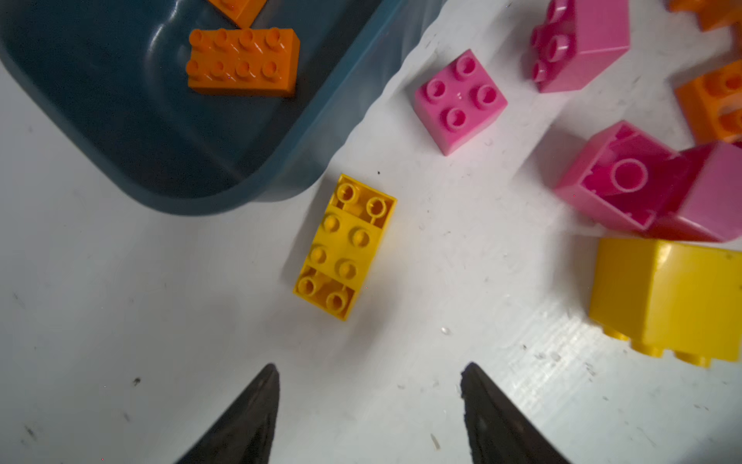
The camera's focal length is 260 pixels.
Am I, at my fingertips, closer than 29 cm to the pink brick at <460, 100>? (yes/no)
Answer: yes
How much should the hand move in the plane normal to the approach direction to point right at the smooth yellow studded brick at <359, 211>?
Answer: left 0.4 cm; up 3.3 cm
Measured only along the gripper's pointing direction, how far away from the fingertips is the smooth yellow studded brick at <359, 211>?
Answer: 6.3 cm
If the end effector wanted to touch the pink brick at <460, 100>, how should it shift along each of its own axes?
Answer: right 4.4 cm; up 8.2 cm; forward 7.2 cm
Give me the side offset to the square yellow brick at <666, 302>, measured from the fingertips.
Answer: right 11.3 cm
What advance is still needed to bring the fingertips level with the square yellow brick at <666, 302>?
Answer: 1.3 cm
